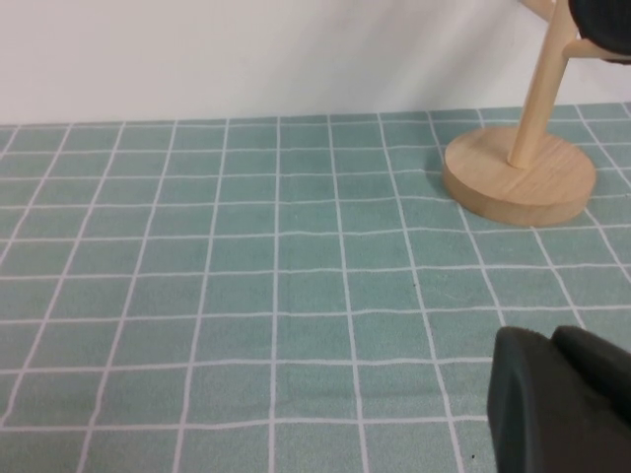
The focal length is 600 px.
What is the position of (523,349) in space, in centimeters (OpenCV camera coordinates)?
(3.5, 1.7, 10.0)

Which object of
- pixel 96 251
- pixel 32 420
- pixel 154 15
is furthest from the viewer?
pixel 154 15

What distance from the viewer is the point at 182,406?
343mm

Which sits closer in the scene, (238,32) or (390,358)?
(390,358)

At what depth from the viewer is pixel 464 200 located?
483 mm

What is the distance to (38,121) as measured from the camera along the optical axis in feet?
1.957

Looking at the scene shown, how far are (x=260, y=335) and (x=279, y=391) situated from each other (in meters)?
0.046

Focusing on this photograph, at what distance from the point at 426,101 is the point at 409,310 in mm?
280

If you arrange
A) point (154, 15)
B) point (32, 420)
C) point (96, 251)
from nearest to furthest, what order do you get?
point (32, 420)
point (96, 251)
point (154, 15)

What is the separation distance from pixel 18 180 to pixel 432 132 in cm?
38.2

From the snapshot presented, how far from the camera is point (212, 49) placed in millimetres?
556

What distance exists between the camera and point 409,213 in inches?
18.96

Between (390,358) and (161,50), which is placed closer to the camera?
(390,358)

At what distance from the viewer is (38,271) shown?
1.430 feet

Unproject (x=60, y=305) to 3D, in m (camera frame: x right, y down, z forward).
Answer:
(-0.169, 0.042, 0.408)

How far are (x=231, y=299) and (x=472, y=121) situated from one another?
0.325 meters

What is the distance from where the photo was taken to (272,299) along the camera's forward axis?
408 millimetres

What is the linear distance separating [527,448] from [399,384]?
288 millimetres

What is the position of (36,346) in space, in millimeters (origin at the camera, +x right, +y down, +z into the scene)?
(-172, 64, 380)

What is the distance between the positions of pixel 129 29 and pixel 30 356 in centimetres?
31.1

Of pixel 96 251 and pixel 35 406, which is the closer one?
pixel 35 406

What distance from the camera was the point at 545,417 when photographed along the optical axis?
76mm

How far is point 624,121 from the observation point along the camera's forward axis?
594 millimetres
